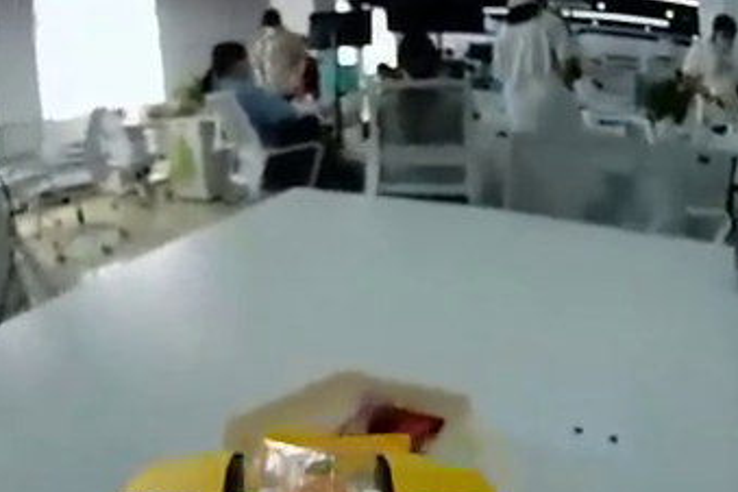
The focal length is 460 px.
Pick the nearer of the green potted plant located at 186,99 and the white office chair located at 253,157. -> Looking at the green potted plant located at 186,99 and the white office chair located at 253,157, the camera sits closer to the white office chair.
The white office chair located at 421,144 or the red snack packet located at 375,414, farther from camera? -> Of the white office chair located at 421,144 and the red snack packet located at 375,414, the camera is farther from the white office chair.
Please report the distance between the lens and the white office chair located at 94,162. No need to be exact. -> The distance from the camera to the white office chair located at 94,162 is 2995 mm.
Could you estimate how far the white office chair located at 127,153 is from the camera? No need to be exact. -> The white office chair located at 127,153 has a depth from the camera of 3813 mm.
